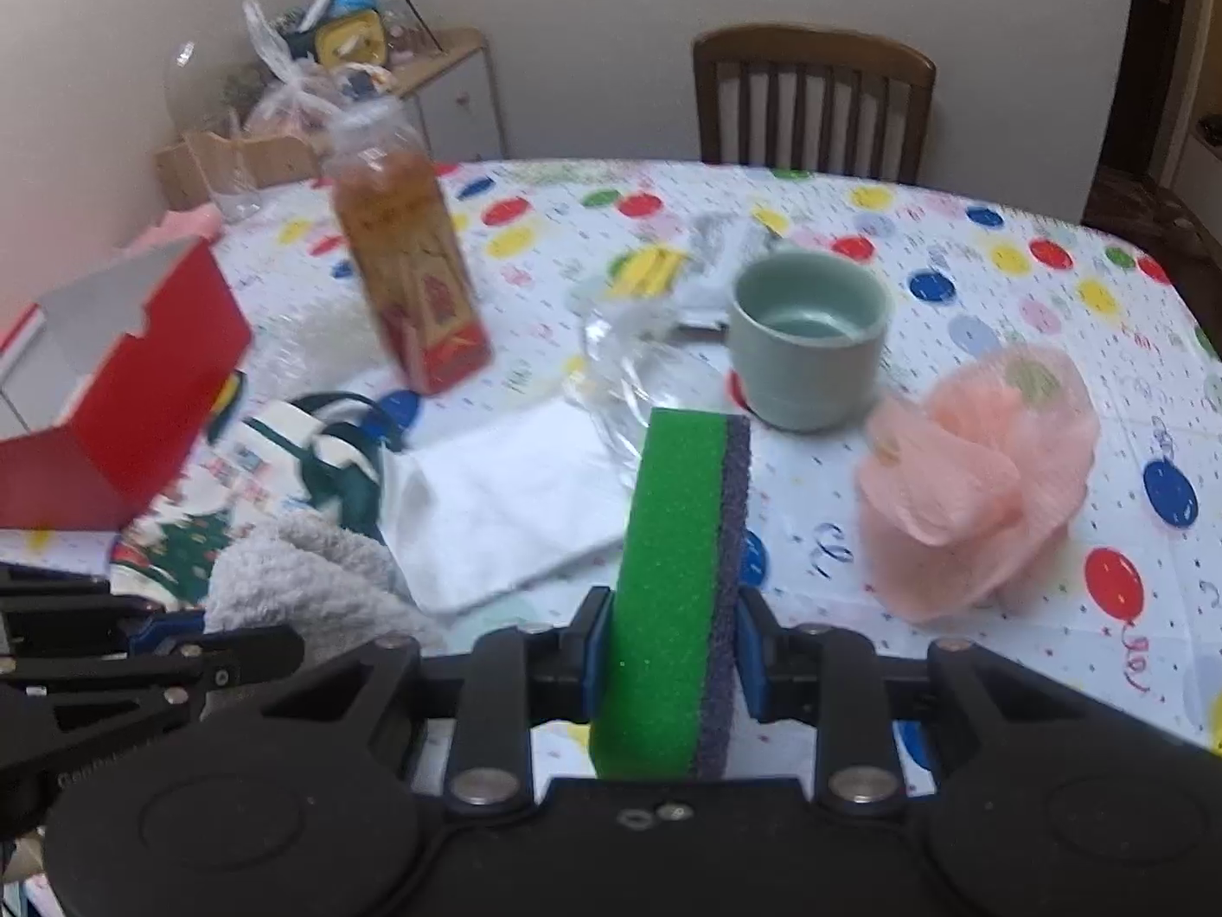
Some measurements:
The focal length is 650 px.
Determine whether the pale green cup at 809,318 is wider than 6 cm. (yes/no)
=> yes
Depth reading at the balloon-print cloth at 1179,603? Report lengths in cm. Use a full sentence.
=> From where the picture was taken, the balloon-print cloth at 1179,603 is about 27.1 cm away.
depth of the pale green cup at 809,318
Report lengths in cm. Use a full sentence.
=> The pale green cup at 809,318 is at a depth of 38.5 cm.
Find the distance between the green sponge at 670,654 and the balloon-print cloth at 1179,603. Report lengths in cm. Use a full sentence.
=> The 3D distance between the green sponge at 670,654 and the balloon-print cloth at 1179,603 comes to 31.6 cm.
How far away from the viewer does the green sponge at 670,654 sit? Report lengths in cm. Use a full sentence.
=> The range from the camera to the green sponge at 670,654 is 13.2 cm.
